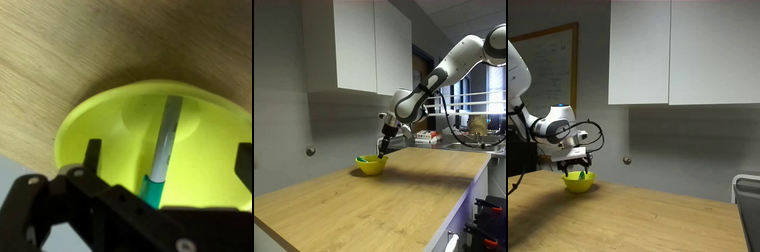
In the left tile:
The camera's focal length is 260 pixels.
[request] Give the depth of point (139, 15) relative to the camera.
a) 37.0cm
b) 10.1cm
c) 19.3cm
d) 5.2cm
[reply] c
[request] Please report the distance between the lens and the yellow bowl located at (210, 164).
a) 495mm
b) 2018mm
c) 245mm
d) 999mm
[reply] c
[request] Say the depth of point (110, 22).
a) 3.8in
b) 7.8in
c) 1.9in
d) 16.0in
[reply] b
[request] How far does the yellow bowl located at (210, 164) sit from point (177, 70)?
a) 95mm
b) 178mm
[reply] a
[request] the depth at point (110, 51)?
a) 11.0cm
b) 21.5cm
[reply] b
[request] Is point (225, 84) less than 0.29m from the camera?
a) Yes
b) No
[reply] a
